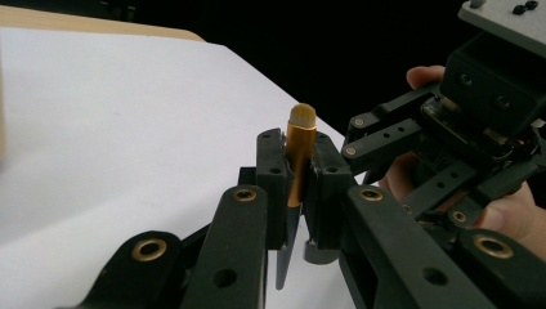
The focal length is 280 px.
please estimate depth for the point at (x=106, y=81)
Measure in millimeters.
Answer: In this image, the depth of the point at (x=106, y=81) is roughly 319 mm.
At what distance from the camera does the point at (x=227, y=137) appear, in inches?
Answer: The estimated depth of the point at (x=227, y=137) from the camera is 14 in.
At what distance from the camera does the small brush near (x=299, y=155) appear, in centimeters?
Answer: The estimated depth of the small brush near (x=299, y=155) from the camera is 10 cm.
